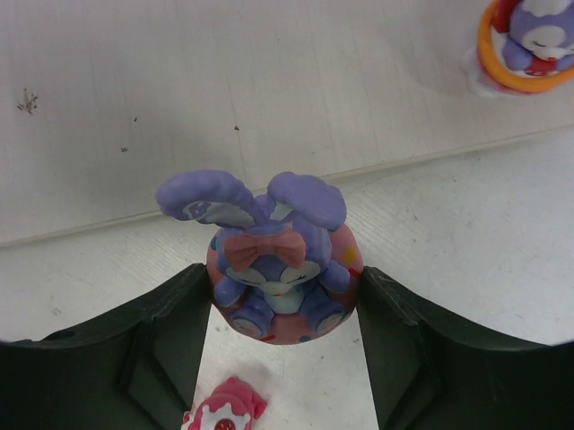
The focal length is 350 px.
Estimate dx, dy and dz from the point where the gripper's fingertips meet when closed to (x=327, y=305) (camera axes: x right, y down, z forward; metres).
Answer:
(0.018, 0.014, -0.025)

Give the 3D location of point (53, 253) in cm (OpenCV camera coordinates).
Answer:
(-19.6, 3.3, 29.6)

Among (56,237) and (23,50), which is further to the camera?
(56,237)

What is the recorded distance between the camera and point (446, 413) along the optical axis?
0.212 feet

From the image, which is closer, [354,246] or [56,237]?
[354,246]

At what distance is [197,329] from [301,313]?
3.7 cm

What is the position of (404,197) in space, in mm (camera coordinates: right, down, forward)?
(90, -12, 264)

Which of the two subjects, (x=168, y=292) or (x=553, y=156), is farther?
(x=553, y=156)

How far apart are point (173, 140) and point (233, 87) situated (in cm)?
5.0

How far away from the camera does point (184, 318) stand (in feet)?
0.353

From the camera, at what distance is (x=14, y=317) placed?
0.297 meters

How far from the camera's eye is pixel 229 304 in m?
0.122

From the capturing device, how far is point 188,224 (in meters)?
0.282

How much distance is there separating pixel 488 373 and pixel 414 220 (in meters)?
0.223

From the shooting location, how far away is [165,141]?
22.1 centimetres

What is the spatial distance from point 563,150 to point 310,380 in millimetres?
251

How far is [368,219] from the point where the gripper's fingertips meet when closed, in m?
0.135

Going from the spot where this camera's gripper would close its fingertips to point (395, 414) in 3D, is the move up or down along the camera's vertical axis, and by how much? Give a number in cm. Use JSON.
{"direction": "down", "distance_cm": 3.5}

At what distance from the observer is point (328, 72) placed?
21.1 cm

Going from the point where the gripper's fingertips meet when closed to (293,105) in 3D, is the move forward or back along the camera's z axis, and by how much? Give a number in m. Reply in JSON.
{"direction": "forward", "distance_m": 0.063}

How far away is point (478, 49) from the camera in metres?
0.162

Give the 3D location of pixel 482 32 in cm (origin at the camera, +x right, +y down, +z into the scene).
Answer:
(9.0, -8.3, 15.9)

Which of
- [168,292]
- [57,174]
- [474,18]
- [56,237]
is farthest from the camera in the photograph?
[56,237]

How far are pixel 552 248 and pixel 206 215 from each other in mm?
267

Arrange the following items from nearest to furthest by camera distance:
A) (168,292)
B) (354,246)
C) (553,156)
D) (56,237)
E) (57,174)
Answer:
(168,292)
(354,246)
(57,174)
(553,156)
(56,237)

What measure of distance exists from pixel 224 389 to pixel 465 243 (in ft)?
0.675

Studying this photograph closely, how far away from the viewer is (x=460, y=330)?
0.076 m
